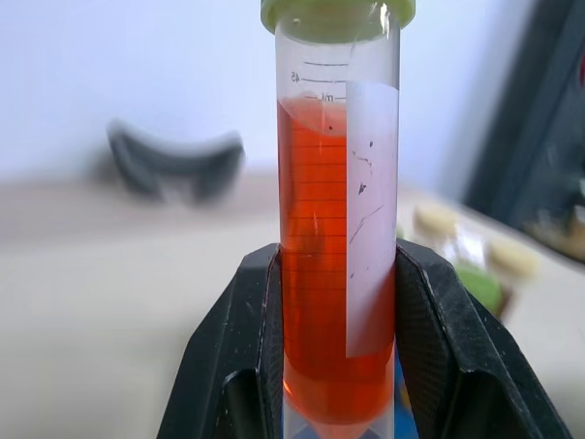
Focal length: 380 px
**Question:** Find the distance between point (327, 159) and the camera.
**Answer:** Depth: 0.077m.

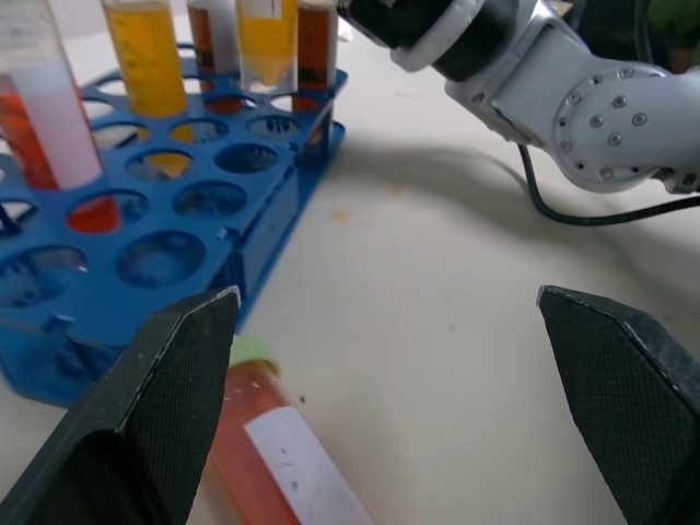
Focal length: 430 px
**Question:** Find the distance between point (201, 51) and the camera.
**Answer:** Depth: 0.261m.

